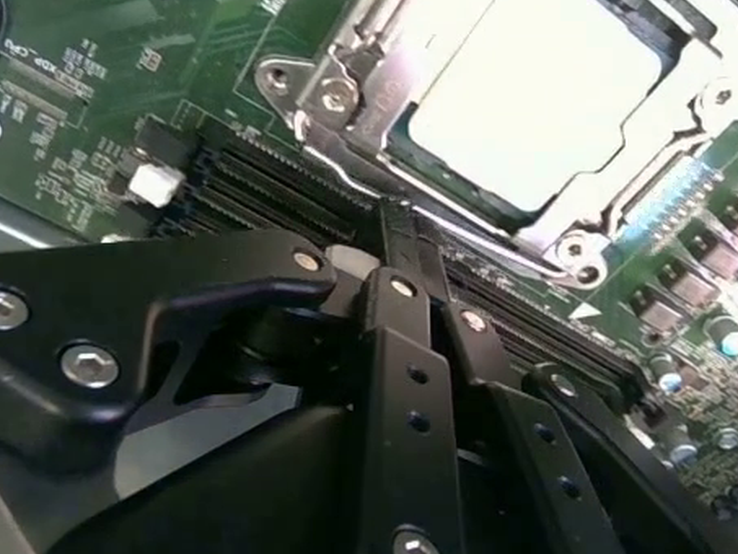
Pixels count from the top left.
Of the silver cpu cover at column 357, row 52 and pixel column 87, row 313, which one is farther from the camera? The silver cpu cover at column 357, row 52.
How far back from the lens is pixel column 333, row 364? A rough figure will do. 0.11 m.
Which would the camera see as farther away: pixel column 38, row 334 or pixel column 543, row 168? Pixel column 543, row 168.
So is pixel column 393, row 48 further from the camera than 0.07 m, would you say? Yes.
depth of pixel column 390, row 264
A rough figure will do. 0.13 m.
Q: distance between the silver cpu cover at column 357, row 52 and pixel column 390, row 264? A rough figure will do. 0.04 m.
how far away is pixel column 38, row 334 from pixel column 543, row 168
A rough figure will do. 0.11 m.
